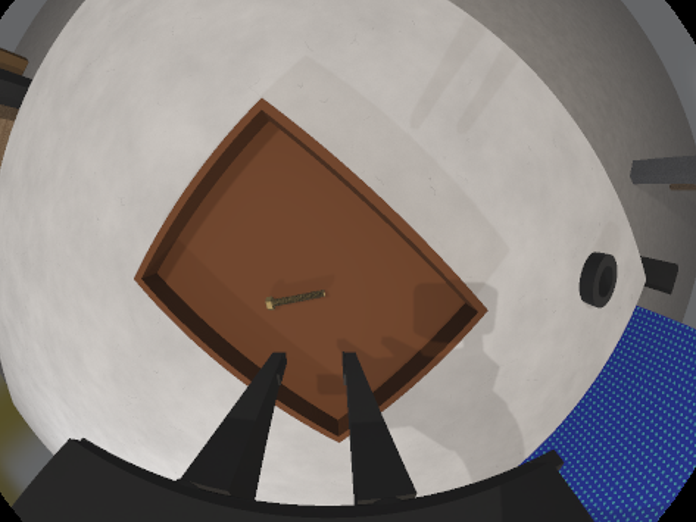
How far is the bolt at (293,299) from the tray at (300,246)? 3.3 centimetres.
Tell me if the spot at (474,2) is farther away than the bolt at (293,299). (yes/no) Yes.
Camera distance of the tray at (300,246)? 15.6 centimetres.
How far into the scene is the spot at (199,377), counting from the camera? 17.2 centimetres.
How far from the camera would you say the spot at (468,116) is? 15.0 centimetres.
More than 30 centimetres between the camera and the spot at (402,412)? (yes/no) No.
